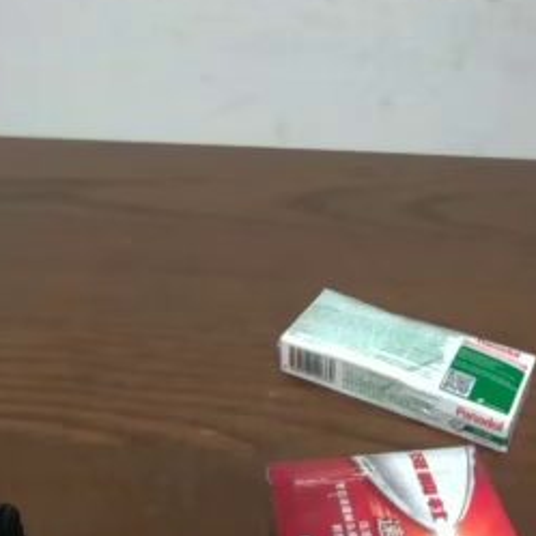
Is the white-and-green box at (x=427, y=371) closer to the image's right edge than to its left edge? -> yes
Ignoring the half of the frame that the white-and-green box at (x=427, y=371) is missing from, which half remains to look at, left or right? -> right
